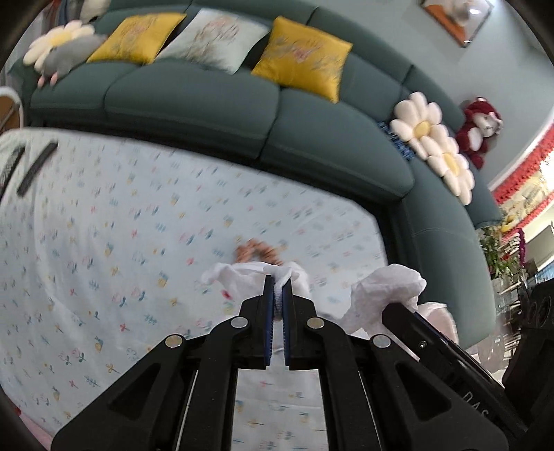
Between the surface at x=137, y=328 and the teal sofa near x=215, y=101, the one lying at greater depth is the teal sofa near x=215, y=101.
The depth of the bench near x=104, y=226 is 24.8 centimeters.
Compared with the surface at x=219, y=172, the surface at x=387, y=128 is farther from the lens by 59.4 centimeters.
Measured from the camera, the surface at x=392, y=248 is 104.9 centimeters away.
Out of the surface at x=384, y=223 and the surface at x=251, y=72, closest to the camera is the surface at x=251, y=72.
